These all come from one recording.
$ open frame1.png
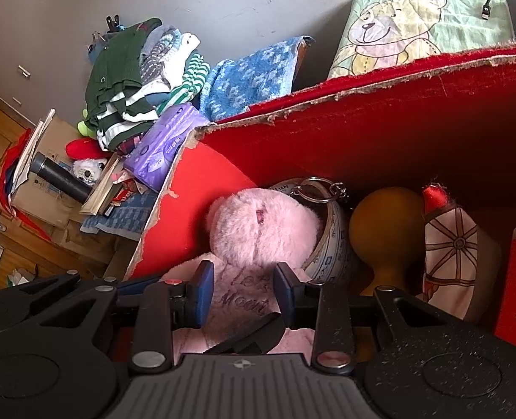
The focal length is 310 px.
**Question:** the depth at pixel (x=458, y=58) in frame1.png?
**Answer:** ~10.2cm

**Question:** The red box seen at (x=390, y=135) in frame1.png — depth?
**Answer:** ~15.3cm

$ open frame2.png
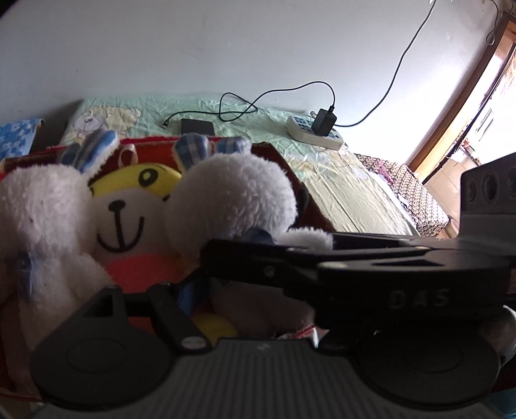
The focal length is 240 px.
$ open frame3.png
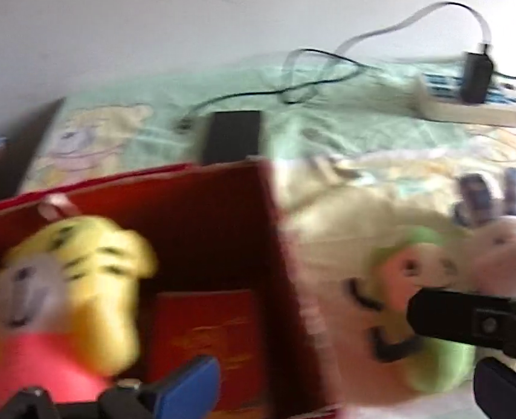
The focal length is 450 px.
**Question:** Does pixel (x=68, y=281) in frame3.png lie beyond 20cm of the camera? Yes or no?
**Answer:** Yes

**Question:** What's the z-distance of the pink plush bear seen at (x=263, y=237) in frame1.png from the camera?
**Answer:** ~16.5cm

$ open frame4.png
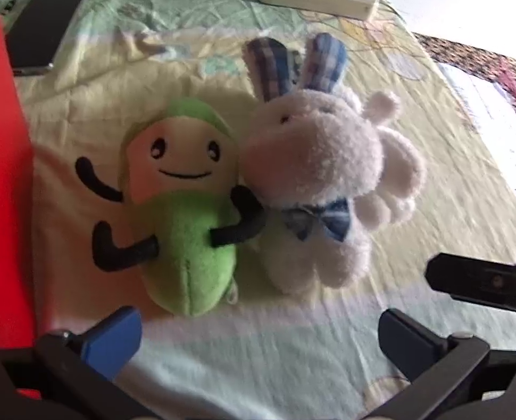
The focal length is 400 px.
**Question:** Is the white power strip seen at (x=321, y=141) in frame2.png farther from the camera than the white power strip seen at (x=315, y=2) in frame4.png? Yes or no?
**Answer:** Yes

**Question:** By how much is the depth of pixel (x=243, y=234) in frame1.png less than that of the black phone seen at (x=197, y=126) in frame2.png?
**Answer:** 30.0cm

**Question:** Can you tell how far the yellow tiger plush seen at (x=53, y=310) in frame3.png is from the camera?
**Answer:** ~23.9cm

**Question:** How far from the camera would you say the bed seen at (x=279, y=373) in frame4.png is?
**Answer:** ~22.7cm

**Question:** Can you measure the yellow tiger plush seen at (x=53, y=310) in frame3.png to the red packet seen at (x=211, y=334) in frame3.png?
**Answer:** ~11.5cm

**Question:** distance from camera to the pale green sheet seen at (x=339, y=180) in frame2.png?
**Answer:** ~55.1cm

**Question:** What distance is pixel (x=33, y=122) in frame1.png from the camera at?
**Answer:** ~179.9cm

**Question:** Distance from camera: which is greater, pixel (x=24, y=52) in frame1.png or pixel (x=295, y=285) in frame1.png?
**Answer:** Pixel (x=24, y=52) in frame1.png

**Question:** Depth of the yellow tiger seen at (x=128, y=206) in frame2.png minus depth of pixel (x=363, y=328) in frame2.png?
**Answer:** ~8.0cm

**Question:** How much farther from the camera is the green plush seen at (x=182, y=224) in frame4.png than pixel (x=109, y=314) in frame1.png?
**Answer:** 12.5cm

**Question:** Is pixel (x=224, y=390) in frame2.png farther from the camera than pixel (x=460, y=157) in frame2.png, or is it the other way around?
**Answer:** Pixel (x=460, y=157) in frame2.png

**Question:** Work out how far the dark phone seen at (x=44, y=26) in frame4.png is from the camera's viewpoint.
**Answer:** ~35.3cm

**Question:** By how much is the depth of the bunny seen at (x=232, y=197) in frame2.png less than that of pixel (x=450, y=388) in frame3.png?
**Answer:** 18.3cm

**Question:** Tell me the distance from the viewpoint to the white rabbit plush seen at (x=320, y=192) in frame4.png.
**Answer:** ~20.2cm

